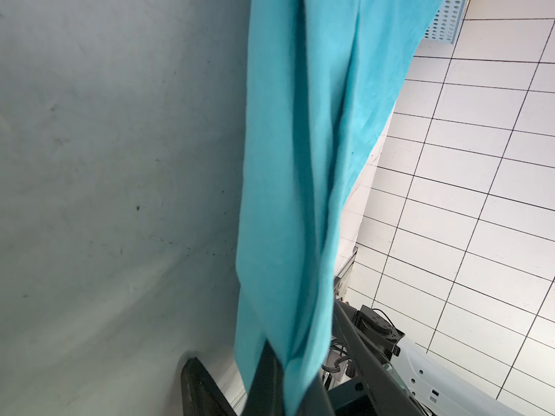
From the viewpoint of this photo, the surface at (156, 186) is 10.2 centimetres away.
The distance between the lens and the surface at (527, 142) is 54.3 centimetres.
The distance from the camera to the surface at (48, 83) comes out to 6.3 centimetres.
